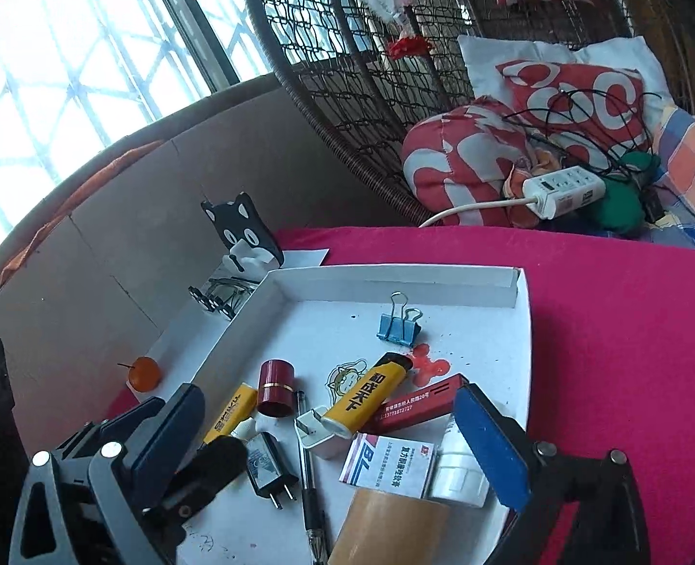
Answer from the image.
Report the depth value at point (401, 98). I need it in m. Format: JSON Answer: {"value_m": 0.525}
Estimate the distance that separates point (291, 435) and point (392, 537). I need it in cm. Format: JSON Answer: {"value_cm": 12.9}
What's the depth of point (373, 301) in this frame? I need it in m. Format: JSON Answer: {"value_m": 0.286}
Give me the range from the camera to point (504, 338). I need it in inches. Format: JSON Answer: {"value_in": 8.2}
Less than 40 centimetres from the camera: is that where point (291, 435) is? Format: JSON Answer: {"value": true}
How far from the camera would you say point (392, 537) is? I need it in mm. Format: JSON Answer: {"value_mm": 98}
